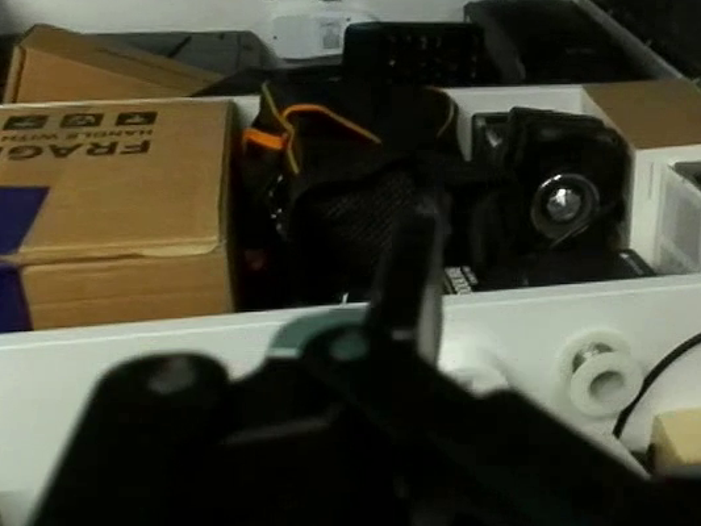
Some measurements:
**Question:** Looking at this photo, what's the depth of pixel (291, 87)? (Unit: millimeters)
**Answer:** 798 millimeters

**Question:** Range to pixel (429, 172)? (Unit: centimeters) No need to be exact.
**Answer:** 71 centimeters

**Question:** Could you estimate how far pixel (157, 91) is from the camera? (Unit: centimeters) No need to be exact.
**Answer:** 91 centimeters

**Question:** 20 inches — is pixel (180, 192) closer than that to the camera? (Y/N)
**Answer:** N

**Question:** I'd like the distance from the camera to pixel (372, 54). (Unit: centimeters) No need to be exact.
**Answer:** 99 centimeters

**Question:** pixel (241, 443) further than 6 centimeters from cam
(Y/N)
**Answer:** Y

